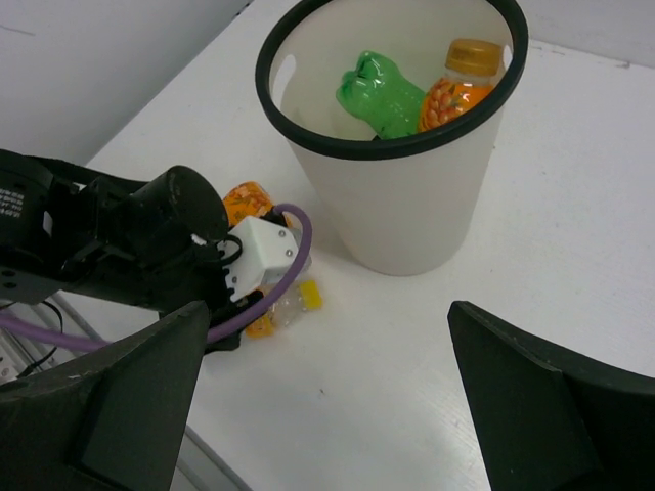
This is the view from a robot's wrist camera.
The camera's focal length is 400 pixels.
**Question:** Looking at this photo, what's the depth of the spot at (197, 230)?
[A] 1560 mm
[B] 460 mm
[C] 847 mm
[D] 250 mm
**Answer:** [D]

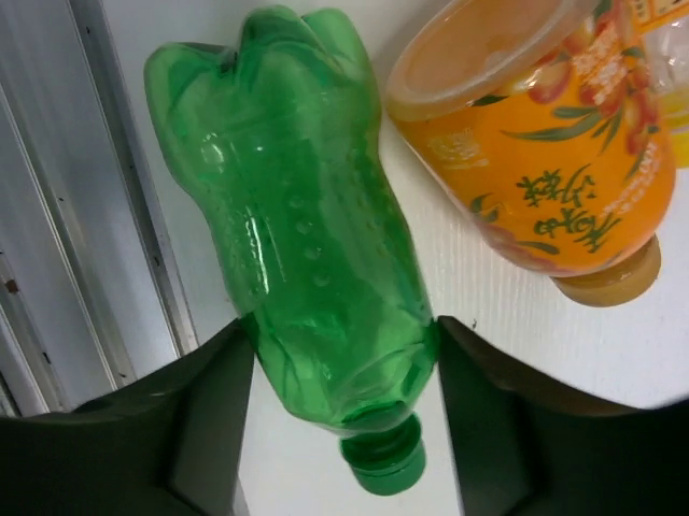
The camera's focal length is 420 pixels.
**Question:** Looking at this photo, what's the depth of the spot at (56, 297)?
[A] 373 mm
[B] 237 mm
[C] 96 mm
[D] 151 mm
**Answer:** [D]

